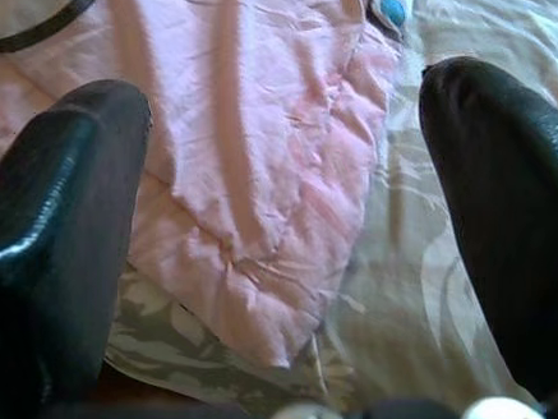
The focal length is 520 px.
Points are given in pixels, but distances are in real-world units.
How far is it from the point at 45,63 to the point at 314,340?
0.871ft

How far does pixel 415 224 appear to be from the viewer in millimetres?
375

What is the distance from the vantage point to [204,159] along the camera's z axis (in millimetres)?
355

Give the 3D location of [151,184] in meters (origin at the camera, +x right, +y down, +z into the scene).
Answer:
(-0.089, -0.018, 0.353)

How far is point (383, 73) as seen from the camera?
1.349ft

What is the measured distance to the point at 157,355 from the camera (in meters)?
0.433

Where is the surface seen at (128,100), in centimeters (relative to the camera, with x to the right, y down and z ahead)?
(-2.6, -1.9, 8.6)

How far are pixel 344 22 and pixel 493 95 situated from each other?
14.70 inches

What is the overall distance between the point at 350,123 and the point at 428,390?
19.6cm

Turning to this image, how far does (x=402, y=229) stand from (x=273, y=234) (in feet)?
0.322

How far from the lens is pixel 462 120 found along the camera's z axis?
0.082 m

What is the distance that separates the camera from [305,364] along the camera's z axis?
14.14 inches

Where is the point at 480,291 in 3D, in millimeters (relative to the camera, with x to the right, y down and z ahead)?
(32, 13, 82)

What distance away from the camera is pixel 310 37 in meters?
0.407

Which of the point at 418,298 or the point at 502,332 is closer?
the point at 502,332

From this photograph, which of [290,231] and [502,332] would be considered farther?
[290,231]

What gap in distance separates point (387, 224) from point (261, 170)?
102 millimetres

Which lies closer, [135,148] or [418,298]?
[135,148]

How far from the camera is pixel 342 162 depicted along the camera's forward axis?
37.0 centimetres

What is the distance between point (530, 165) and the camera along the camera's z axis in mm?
64

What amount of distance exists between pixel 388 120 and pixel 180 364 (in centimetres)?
26.4
